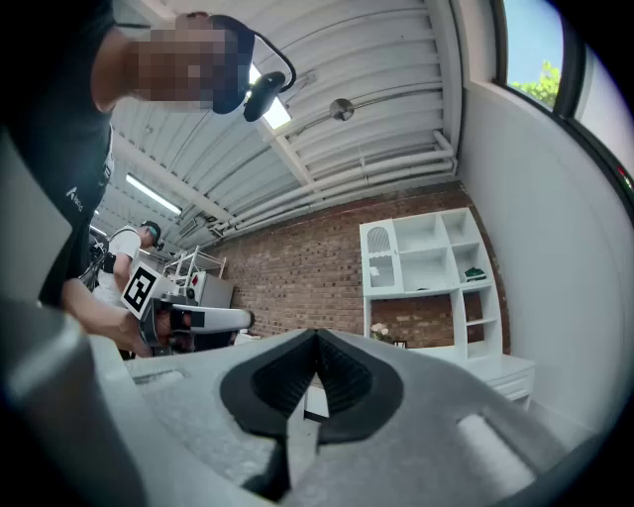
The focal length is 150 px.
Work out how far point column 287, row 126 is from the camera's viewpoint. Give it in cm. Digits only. 129.8
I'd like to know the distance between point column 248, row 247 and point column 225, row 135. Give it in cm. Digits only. 186.4
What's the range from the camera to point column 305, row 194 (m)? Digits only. 2.043
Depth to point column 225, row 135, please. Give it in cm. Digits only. 143.6
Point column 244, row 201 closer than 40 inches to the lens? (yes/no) No.
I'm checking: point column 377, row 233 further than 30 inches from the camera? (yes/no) Yes.
